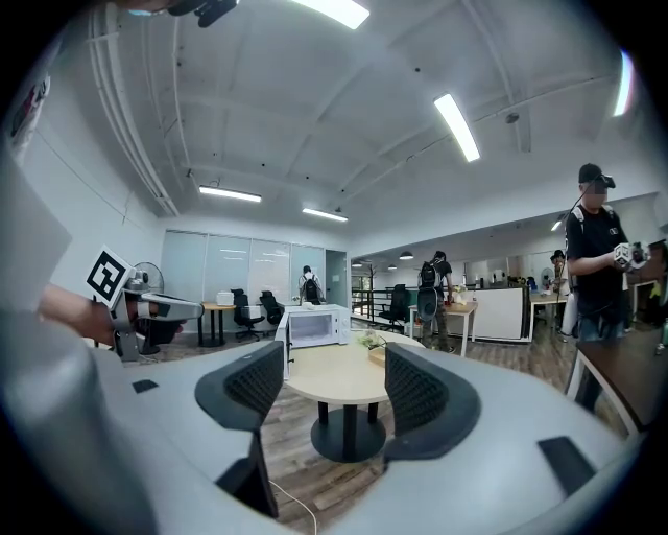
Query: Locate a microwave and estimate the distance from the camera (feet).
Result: [315, 326], 4 feet
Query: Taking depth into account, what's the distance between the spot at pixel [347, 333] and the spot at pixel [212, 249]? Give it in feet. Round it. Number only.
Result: 13
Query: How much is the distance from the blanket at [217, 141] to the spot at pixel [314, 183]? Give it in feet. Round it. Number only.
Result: No blanket visible
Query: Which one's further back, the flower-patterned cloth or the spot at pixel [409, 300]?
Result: Not in the image
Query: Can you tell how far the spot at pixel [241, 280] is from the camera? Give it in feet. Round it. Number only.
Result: 12
